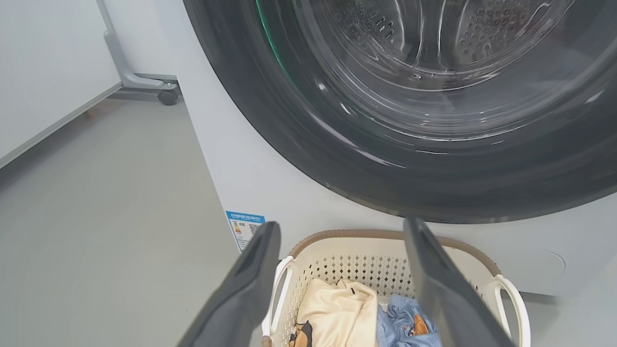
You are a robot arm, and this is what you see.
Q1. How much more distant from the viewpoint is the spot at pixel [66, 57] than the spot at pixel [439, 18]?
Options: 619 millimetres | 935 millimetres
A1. 619 millimetres

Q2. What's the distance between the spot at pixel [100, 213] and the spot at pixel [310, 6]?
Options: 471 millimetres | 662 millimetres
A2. 662 millimetres

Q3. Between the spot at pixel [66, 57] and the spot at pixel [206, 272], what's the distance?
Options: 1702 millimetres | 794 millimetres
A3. 794 millimetres

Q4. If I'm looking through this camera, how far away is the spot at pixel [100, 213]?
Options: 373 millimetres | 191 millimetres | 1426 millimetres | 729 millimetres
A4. 729 millimetres

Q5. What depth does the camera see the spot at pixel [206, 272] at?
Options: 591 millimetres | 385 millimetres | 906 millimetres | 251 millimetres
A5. 591 millimetres

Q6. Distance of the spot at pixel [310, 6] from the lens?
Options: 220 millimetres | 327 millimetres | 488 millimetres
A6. 327 millimetres

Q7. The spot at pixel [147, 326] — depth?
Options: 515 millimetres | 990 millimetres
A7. 515 millimetres

